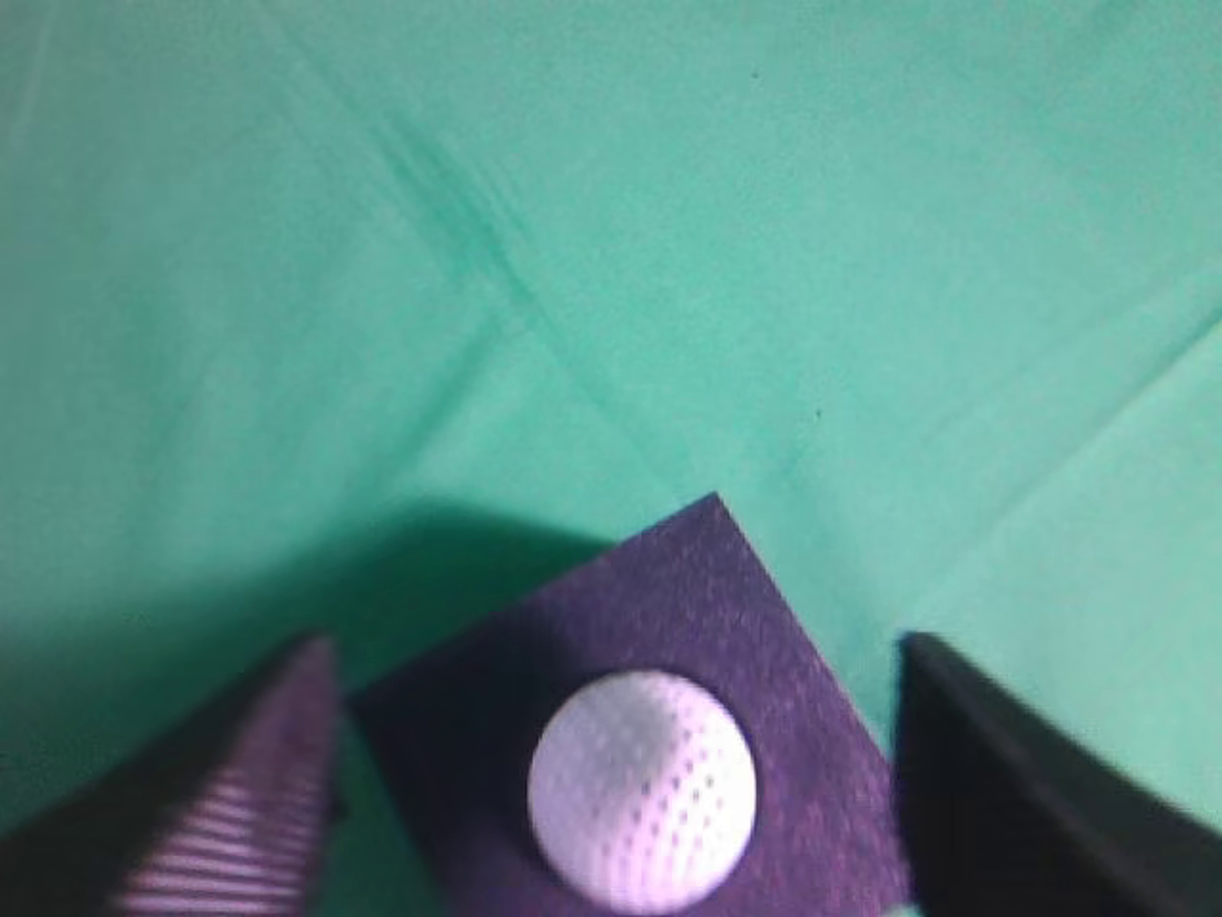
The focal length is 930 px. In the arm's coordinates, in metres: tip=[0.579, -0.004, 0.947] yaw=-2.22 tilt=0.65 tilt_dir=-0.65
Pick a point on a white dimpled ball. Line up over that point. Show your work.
White dimpled ball: at (642, 768)
Where the gripper would land: (601, 625)
Gap right in the picture ≈ 0.007 m
Gap up in the picture ≈ -0.024 m
Picture right, in the arm's axes = (cos(yaw), sin(yaw)) = (cos(-2.22), sin(-2.22)) = (-0.605, -0.797)
Picture up, in the arm's axes = (-sin(yaw), cos(yaw)) = (0.797, -0.605)
Move = gap right × picture right + gap up × picture up = 0.007 × (-0.605, -0.797) + (-0.024) × (0.797, -0.605) = (-0.023, 0.009) m
New position = tip + move = (0.579, -0.004) + (-0.023, 0.009) = (0.556, 0.005) m
Length of the move = √((-0.023)² + 0.009²) = 0.025 m
Lined up before moving (within 0.02 m)? 0.025 ≥ 0.02, so no
